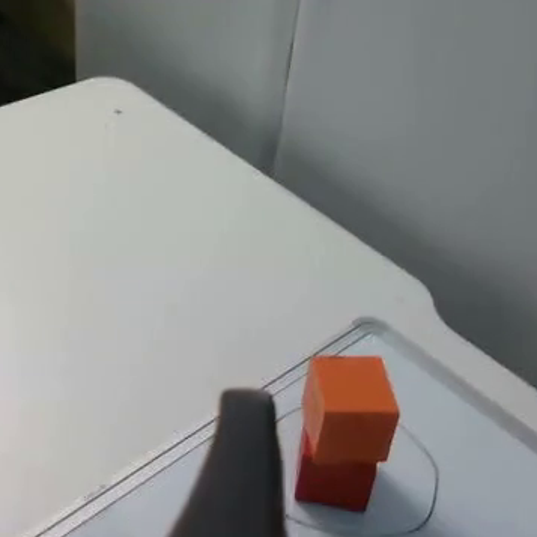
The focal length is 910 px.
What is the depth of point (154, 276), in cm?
82.6
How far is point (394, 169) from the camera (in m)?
0.898
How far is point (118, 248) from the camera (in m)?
0.852
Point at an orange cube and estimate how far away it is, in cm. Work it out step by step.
Position in the image: (351, 415)
Endpoints: (350, 357), (350, 461)
Span in pixels = 461 - 357 = 104 px
True span: about 6.6 cm
Distance from the camera = focal length * true span / span in pixels = 910 * 6.6 / 104 = 57.8 cm
